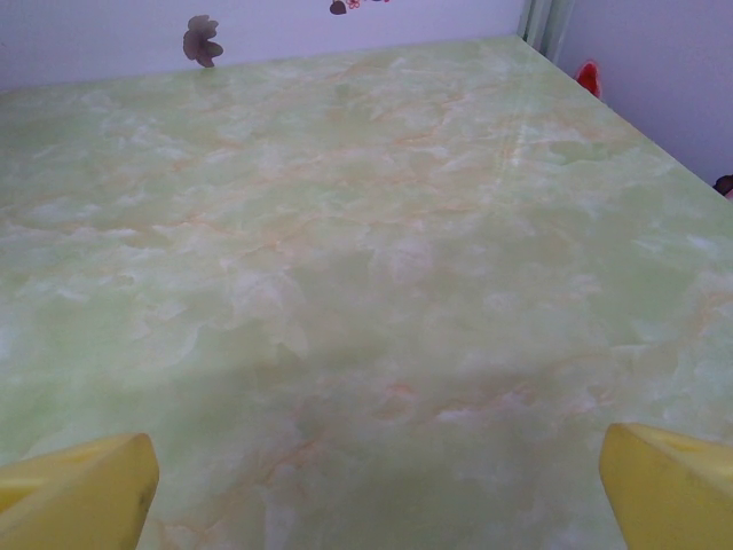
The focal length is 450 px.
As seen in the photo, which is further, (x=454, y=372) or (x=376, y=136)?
(x=376, y=136)

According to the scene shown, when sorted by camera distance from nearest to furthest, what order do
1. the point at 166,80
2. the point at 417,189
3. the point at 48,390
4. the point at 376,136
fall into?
1. the point at 48,390
2. the point at 417,189
3. the point at 376,136
4. the point at 166,80

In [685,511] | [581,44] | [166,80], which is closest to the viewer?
[685,511]

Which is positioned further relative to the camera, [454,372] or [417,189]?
[417,189]

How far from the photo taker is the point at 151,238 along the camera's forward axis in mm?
243

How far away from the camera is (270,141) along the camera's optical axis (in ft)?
1.017

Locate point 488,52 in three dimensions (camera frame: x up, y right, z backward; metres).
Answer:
(0.209, 0.111, -0.414)

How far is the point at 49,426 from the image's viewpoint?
0.171 metres

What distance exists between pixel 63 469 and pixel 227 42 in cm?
40.0

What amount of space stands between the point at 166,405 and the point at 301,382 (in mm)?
54

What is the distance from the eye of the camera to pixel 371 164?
29.0 cm

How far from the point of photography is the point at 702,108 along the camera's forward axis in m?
0.303

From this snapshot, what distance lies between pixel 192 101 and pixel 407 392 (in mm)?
297

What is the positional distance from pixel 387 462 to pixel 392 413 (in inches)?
0.76

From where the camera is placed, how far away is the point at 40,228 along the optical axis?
0.250m

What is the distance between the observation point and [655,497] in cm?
7.8

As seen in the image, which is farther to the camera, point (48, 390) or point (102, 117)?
point (102, 117)

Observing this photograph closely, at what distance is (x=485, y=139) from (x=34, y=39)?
36.2 cm

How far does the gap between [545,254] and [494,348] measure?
6.9cm

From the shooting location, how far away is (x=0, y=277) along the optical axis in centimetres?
22.5

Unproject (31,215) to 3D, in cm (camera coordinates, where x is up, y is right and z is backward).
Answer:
(3.5, -19.8, -25.8)

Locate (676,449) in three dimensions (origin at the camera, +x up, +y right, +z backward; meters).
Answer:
(-0.030, 0.053, -0.077)

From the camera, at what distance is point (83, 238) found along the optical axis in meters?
0.244
